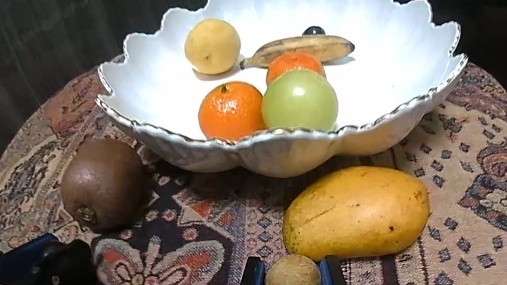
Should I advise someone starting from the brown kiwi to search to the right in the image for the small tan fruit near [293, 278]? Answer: yes
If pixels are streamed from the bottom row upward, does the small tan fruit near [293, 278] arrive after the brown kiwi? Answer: no
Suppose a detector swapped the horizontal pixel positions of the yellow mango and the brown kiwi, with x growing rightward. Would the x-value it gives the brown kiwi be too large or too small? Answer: too large
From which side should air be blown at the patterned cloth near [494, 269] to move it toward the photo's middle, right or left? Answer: right
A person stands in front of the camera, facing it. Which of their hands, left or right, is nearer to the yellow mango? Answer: left
